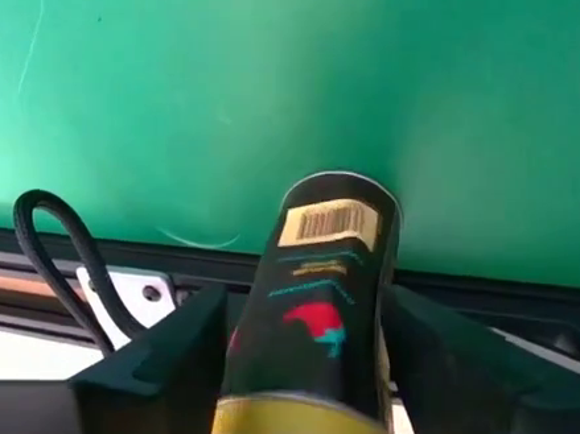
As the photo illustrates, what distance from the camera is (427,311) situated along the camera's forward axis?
8.9 centimetres

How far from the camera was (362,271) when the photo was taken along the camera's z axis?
5.18 inches

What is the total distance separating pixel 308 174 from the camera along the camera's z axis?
0.573 ft

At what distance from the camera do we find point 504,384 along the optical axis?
62 millimetres

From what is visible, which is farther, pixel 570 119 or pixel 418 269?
pixel 418 269

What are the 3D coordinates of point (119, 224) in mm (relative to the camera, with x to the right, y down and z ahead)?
(-87, 4, 211)

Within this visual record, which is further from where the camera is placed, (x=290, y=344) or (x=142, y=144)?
(x=142, y=144)

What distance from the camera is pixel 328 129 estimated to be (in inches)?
6.39

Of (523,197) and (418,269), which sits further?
(418,269)

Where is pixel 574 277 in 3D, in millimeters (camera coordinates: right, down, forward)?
(114, 25, 180)

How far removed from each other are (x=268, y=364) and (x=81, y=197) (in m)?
0.15

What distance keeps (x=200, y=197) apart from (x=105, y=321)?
0.09 meters

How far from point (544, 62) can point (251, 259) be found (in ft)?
0.44

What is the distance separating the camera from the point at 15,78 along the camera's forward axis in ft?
0.57

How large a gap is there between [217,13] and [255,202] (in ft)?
0.25

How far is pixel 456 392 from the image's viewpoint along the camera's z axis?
2.87 inches

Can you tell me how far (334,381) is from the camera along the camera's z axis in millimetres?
97

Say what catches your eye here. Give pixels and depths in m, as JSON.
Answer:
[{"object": "yellow-lidded jar", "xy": [320, 317], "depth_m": 0.114}]
